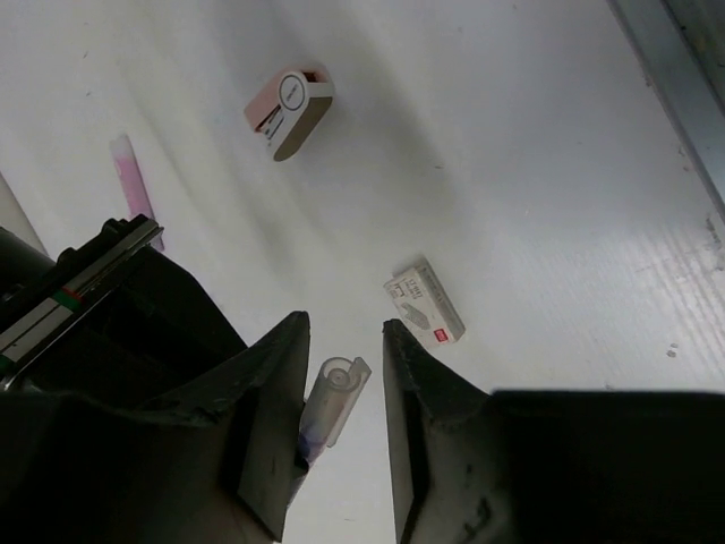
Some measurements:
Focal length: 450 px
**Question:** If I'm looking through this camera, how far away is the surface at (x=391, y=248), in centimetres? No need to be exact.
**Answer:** 31 centimetres

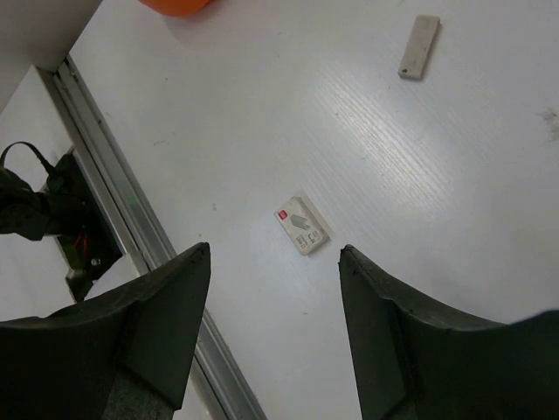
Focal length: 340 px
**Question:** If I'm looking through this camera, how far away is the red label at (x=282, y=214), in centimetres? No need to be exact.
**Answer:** 36 centimetres

